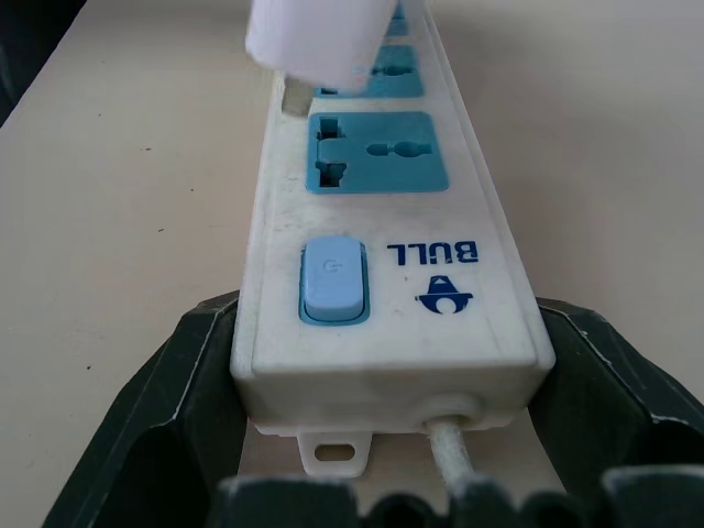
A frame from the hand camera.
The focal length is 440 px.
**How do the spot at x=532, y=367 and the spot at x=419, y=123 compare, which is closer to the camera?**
Depth-wise, of the spot at x=532, y=367 and the spot at x=419, y=123, the nearer is the spot at x=532, y=367.

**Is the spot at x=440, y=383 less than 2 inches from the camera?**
no

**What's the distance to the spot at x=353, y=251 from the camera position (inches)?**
The spot at x=353, y=251 lies at roughly 3.2 inches from the camera.

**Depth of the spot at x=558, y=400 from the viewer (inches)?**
The distance from the camera to the spot at x=558, y=400 is 2.8 inches.

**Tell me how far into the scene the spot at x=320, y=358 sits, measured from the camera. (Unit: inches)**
The spot at x=320, y=358 sits 2.8 inches from the camera.

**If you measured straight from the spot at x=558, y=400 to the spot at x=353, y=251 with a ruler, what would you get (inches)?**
Measured point to point, the spot at x=558, y=400 and the spot at x=353, y=251 are 1.7 inches apart.

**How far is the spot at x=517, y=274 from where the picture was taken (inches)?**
In this image, the depth of the spot at x=517, y=274 is roughly 3.2 inches.

